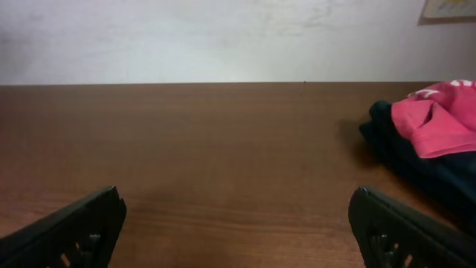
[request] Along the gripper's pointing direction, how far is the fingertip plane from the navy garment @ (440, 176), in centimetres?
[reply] Something like 15.5 centimetres.
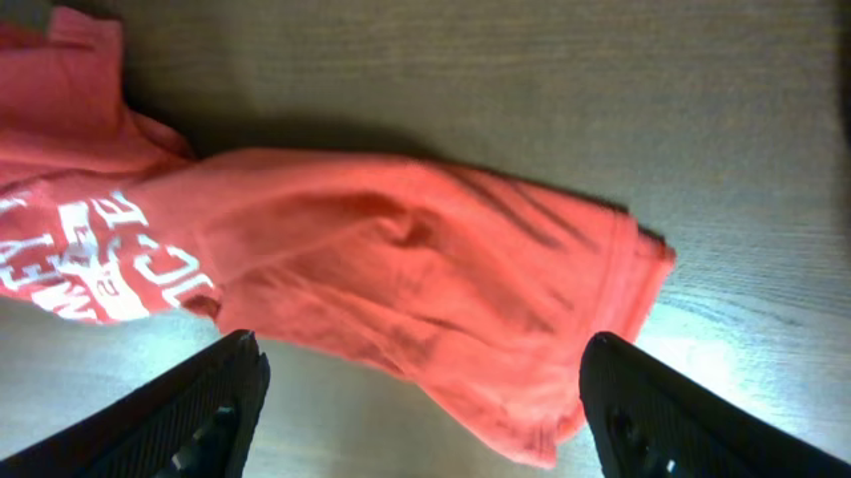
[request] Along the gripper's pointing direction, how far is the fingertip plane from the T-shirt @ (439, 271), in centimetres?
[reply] Something like 20.6 centimetres.
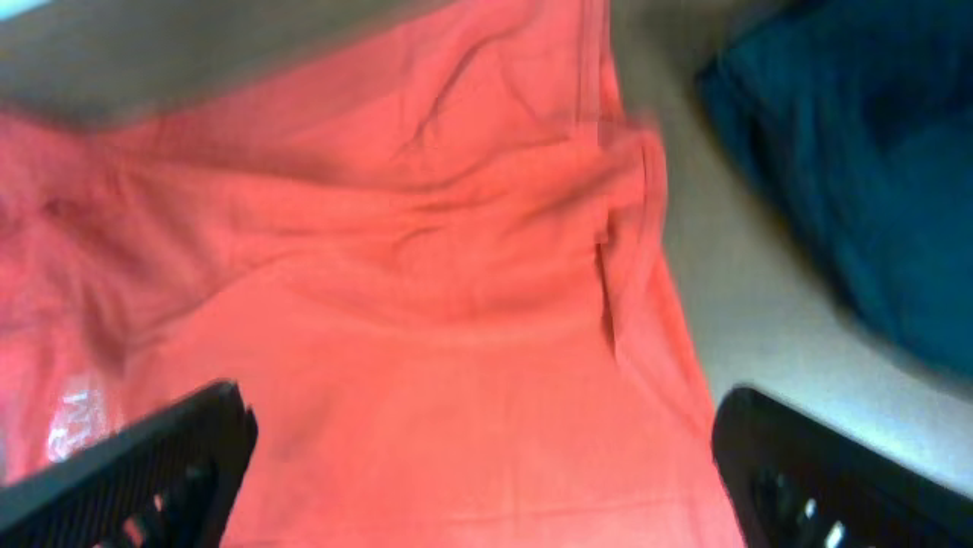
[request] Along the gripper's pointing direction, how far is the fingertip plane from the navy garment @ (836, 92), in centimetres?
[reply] Something like 19.5 centimetres.
